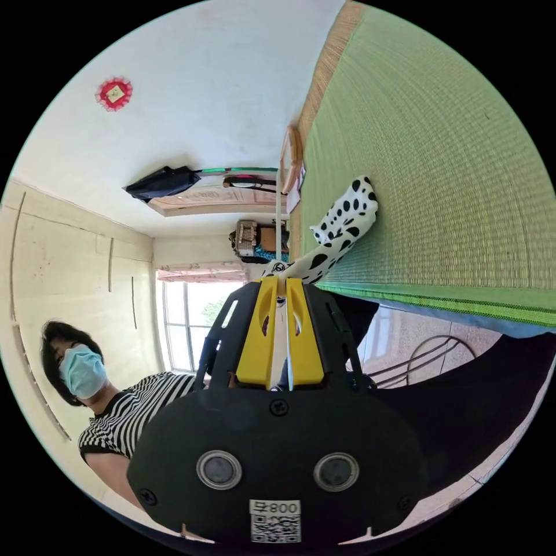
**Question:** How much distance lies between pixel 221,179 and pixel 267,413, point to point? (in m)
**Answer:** Pixel 221,179 and pixel 267,413 are 1.858 m apart.

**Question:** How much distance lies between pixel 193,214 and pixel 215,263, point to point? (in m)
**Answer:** Pixel 193,214 and pixel 215,263 are 1.248 m apart.

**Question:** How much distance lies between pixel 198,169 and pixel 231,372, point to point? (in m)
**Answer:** Pixel 198,169 and pixel 231,372 are 1.772 m apart.

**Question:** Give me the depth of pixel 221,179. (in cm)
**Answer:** Pixel 221,179 appears at a camera distance of 141.2 cm.

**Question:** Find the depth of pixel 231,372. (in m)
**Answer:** Measured from the camera, pixel 231,372 is 0.061 m away.

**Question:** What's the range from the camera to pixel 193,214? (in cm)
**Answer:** The estimated depth of pixel 193,214 from the camera is 220.9 cm.

